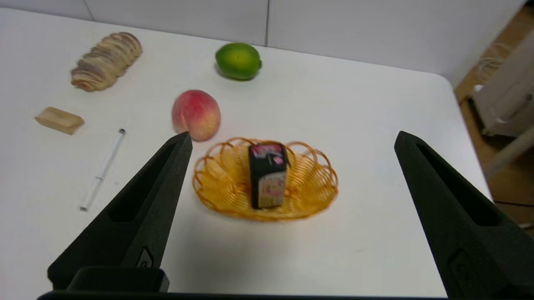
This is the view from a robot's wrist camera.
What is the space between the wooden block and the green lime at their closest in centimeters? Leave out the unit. 24
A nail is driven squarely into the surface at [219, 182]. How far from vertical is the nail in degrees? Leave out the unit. 26
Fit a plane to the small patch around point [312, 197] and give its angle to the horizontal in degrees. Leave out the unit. 37
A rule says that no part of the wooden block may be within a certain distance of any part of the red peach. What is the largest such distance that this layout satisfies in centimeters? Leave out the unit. 16
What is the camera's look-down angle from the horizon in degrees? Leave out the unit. 54
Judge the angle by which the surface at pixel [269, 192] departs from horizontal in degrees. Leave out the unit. 78
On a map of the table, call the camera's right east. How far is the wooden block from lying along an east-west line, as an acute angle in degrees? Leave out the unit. 19
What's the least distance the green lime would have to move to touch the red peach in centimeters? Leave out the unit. 11
